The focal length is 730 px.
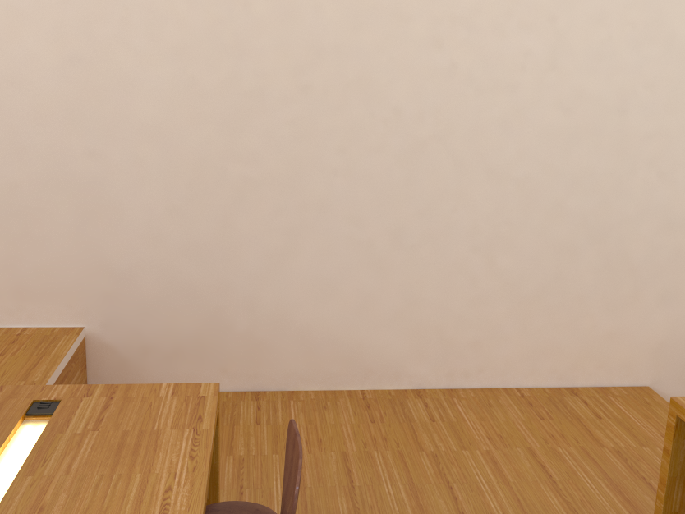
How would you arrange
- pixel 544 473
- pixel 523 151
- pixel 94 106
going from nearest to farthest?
pixel 544 473 → pixel 94 106 → pixel 523 151

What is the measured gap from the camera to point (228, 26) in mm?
3517

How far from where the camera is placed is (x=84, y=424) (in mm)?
2300

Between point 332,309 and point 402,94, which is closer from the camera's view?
point 402,94

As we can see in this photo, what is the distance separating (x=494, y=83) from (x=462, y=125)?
266 mm

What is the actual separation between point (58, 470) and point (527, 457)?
2.17 m

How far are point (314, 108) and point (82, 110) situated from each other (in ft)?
3.75

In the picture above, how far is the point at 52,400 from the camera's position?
96.9 inches

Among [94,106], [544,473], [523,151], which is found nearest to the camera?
[544,473]

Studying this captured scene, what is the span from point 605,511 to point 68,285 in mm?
2740

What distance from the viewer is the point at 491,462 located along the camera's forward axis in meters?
3.36

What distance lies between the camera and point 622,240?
4.03 m

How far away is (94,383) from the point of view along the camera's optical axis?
3.90 m

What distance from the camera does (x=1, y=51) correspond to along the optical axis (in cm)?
343

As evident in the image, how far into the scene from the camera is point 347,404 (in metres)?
3.88

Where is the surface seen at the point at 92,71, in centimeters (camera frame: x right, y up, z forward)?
(-122, 90, 350)

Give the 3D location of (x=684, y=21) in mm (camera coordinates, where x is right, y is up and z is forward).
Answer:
(1773, 1220, 3759)

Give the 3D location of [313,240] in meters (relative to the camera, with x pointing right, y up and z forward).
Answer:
(-0.15, 0.09, 3.83)

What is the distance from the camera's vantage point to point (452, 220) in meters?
3.89

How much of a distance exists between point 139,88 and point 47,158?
578 millimetres

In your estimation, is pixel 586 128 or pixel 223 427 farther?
pixel 586 128

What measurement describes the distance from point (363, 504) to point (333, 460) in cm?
36

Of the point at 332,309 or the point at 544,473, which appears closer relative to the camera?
the point at 544,473
